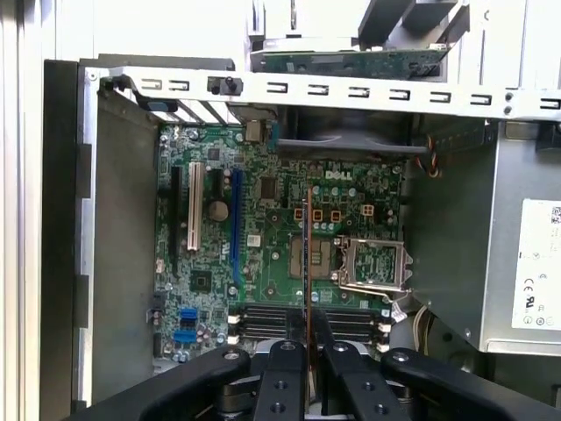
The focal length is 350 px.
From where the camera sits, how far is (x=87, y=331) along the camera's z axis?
20.5 centimetres

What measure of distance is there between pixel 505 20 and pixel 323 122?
285 millimetres

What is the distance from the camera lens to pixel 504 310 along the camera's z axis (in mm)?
208

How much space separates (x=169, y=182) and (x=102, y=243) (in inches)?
4.21

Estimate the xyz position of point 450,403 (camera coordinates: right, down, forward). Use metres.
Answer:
(0.045, 0.051, 0.092)

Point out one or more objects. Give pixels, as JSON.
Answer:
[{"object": "ram stick", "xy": [307, 264]}]

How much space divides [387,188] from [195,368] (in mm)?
286

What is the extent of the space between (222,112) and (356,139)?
140mm

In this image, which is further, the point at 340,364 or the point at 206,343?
the point at 206,343

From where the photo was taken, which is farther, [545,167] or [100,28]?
[100,28]

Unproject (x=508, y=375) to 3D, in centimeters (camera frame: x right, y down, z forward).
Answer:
(21.8, 15.5, 32.8)

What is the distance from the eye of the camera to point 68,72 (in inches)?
7.43

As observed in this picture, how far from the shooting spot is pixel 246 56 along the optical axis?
346mm

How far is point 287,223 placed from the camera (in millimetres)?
350

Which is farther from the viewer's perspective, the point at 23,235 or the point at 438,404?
the point at 23,235

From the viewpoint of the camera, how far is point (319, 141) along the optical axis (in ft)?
0.67

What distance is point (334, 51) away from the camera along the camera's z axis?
0.27 m

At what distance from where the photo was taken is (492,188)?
0.671ft
